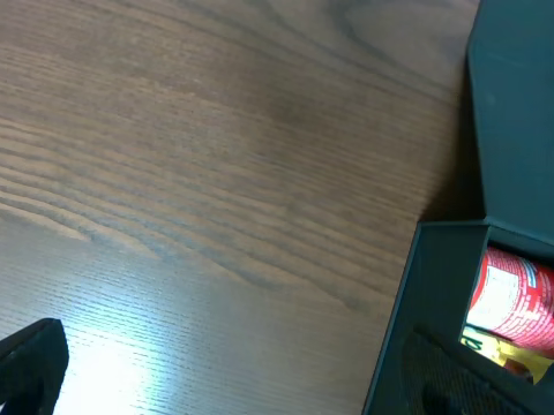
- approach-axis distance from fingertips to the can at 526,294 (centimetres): 13
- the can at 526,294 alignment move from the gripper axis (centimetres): right by 20, then down by 9
